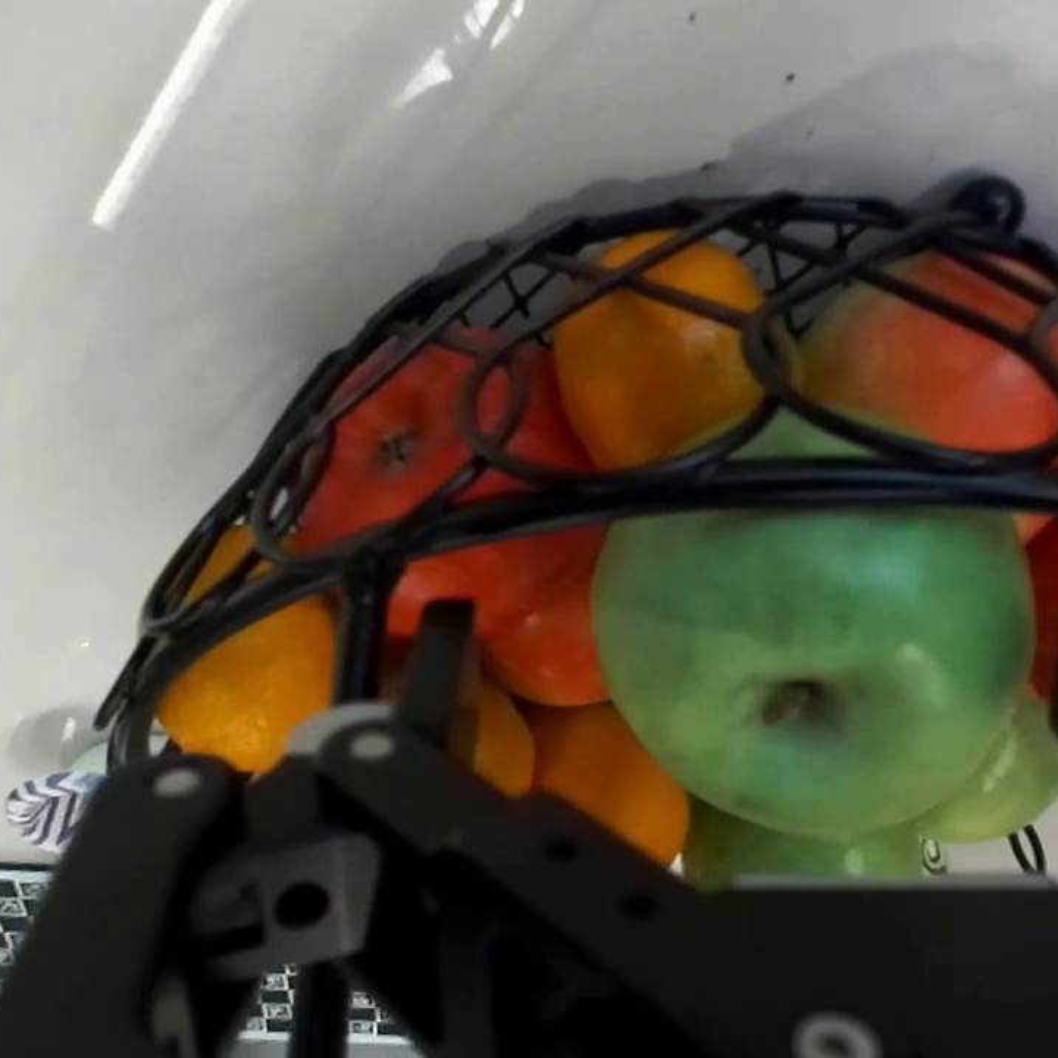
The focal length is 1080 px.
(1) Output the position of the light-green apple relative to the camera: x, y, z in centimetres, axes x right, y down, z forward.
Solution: (3.6, 1.9, 15.5)
